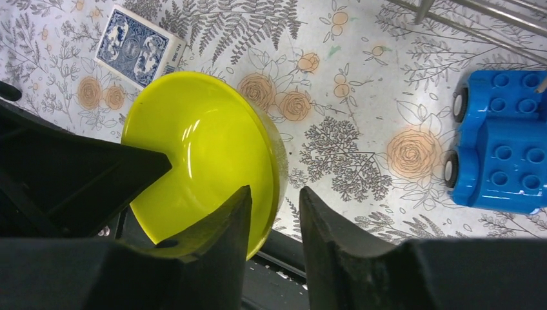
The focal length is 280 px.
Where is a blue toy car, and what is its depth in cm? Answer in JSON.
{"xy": [496, 164], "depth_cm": 17.4}
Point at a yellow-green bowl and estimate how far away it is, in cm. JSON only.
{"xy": [192, 121], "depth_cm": 19.1}
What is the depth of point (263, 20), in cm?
25.7
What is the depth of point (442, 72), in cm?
21.3
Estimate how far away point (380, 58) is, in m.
0.227
